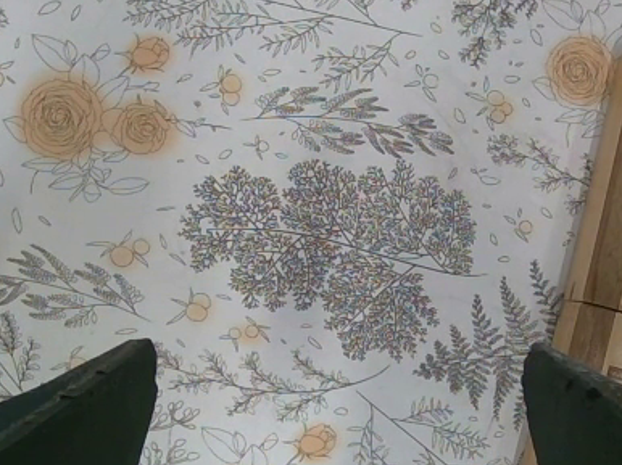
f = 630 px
Now determine: the spot at pixel (543, 123) or the spot at pixel (603, 443), which is farther from the camera?
Answer: the spot at pixel (543, 123)
Estimate depth: the spot at pixel (418, 443).
Answer: 12.8 in
depth from camera for the spot at pixel (508, 37)
Answer: 13.6 in
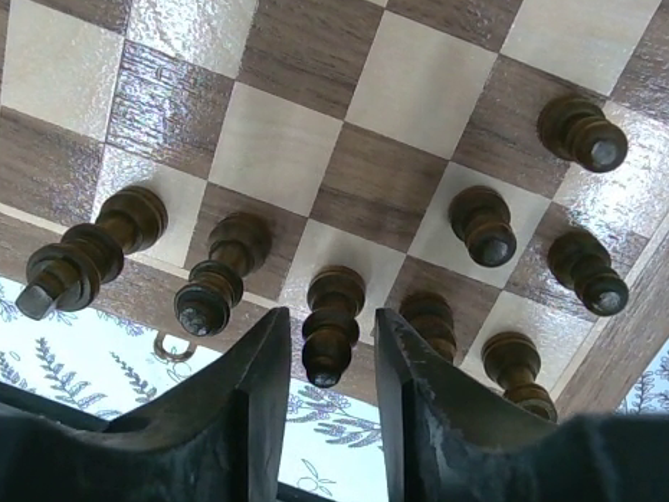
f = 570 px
Now determine: the spot at pixel (43, 371) or the spot at pixel (203, 344), which is farther from the camera?
Answer: the spot at pixel (43, 371)
Estimate depth: the spot at pixel (581, 337).
Answer: 6.8 in
depth from camera for the spot at pixel (314, 412)
Answer: 8.7 in
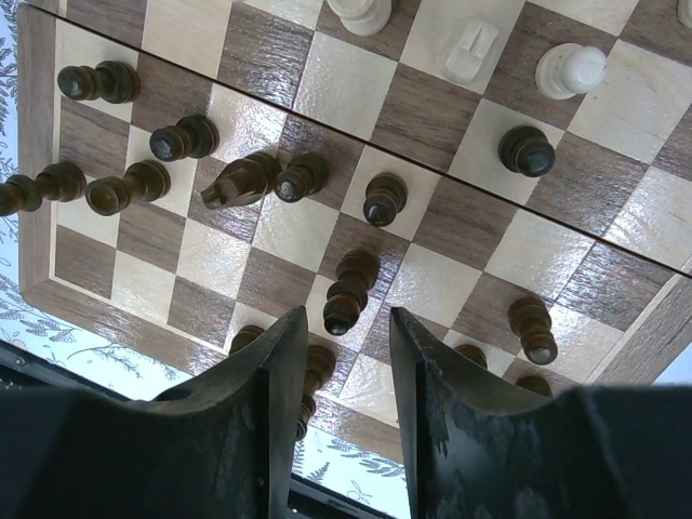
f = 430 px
Now determine: the spot at pixel (668, 104) or the spot at pixel (112, 40), which is farther from the camera?
Answer: the spot at pixel (112, 40)
Estimate depth: the spot at pixel (375, 151).
Answer: 6.2 in
depth from camera for the spot at pixel (518, 310)
Answer: 6.5 in
